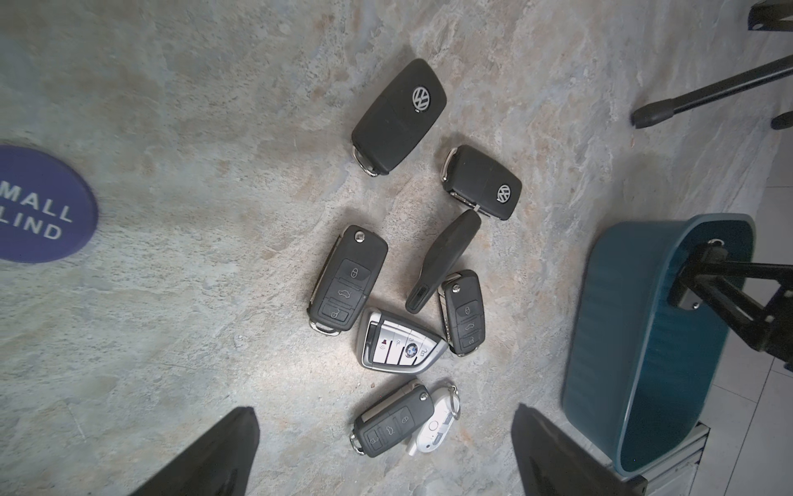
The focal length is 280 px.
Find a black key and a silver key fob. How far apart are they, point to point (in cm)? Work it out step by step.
Black key: pixel (406, 109), depth ≈ 16.2 cm
Silver key fob: pixel (397, 346), depth ≈ 20.0 cm
Difference in the image plane ≈ 14.1 cm
Depth difference = 20.0 − 16.2 = 3.8 cm
Total distance = √(difference in the image plane² + depth difference²) = √(14.1² + 3.8²) = 14.6 cm
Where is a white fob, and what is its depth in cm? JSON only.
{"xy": [428, 438], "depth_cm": 23.4}
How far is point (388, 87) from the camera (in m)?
0.161
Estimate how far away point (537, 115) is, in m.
0.218
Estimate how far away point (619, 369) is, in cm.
25.1
